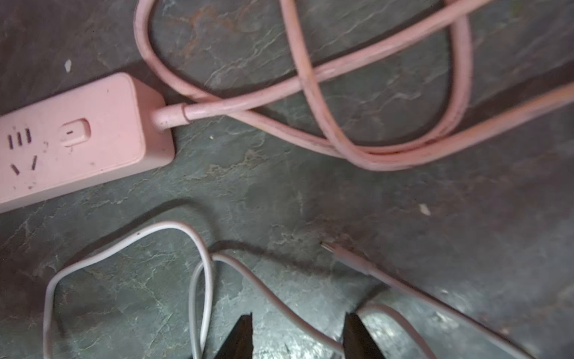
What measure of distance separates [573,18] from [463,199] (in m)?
0.089

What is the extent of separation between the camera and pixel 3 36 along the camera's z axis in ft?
0.601

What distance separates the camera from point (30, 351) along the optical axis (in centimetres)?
17.4

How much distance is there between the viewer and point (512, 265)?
11.5 centimetres

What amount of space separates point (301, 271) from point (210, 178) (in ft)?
0.238

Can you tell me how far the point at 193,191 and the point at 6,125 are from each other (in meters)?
0.105

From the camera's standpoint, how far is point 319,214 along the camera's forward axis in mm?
135

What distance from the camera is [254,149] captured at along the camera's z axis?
0.143 metres

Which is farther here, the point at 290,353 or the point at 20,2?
the point at 20,2

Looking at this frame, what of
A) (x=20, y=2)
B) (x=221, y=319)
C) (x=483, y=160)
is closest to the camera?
(x=483, y=160)

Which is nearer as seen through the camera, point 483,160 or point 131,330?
point 483,160

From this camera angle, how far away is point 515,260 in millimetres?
115

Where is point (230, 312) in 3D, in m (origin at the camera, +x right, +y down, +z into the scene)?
(-0.033, 0.072, 0.144)

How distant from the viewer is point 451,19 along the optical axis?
113 millimetres

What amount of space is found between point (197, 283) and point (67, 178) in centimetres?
8.6

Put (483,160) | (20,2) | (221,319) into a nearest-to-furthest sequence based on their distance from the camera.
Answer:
(483,160) < (221,319) < (20,2)

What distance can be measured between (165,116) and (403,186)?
0.128 meters

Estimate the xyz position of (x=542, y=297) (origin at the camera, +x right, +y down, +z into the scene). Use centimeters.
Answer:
(12.1, 5.2, 11.2)

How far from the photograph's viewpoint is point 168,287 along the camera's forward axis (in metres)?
0.153

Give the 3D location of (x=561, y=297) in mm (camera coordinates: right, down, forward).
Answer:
(128, 51, 111)

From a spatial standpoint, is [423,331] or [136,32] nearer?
[423,331]

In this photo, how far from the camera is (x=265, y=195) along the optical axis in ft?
0.463

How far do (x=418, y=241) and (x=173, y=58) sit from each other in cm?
16.9
